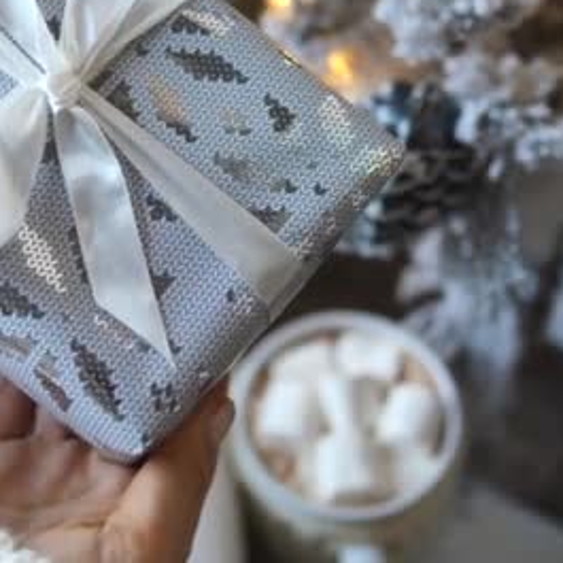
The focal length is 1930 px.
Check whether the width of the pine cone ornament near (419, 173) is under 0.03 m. No.
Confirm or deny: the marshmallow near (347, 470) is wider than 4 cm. No.
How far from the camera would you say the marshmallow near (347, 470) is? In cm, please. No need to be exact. The range from the camera to the marshmallow near (347, 470) is 74 cm.
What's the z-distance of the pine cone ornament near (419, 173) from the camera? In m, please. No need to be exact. Measured from the camera, the pine cone ornament near (419, 173) is 0.71 m away.
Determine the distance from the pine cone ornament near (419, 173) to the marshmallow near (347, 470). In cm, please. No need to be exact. Straight-line distance, the pine cone ornament near (419, 173) to the marshmallow near (347, 470): 12 cm.
